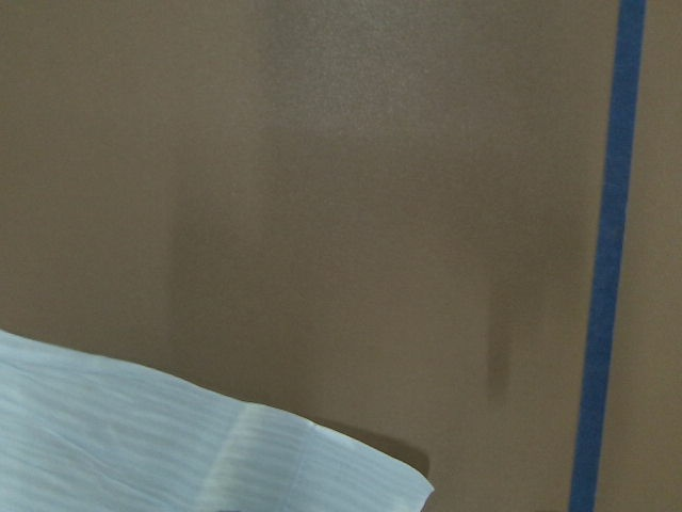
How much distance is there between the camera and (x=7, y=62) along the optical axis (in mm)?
186

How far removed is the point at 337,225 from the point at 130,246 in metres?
0.08

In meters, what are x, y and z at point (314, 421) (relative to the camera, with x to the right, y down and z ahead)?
(-0.011, 0.065, 0.190)

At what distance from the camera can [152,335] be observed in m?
0.19

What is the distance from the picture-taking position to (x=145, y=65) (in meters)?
0.19

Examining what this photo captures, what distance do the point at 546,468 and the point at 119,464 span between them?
164 mm

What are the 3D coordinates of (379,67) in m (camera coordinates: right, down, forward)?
(0.014, -0.071, 0.186)

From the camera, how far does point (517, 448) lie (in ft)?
0.62

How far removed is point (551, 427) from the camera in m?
0.19

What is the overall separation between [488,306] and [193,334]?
0.373 ft

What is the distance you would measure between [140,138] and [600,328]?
19.0cm

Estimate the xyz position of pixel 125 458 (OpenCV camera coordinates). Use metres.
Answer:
(-0.083, 0.078, 0.188)

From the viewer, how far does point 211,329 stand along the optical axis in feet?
0.62

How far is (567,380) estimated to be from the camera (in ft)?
0.62

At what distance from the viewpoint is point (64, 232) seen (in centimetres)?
18.8

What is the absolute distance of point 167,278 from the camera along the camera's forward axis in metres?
0.19

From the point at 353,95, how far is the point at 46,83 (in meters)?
0.12

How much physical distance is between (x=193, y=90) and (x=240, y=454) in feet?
0.46
